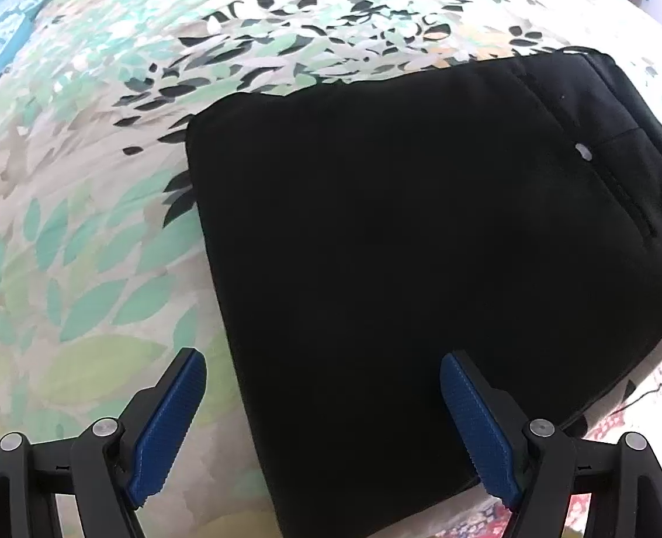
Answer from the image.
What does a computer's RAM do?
RAM temporarily holds the data and programs a computer is currently using.

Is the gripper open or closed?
It is open.

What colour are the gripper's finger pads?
The gripper's finger pads are blue.

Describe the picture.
A gripper with two blue-padded fingers is over a folded black fabric item lying on a leaf-patterned cloth, with a bit of red floral fabric at the lower right.

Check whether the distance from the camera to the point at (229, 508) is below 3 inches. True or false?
False

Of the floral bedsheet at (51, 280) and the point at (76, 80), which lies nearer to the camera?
The floral bedsheet at (51, 280) is nearer the lens.

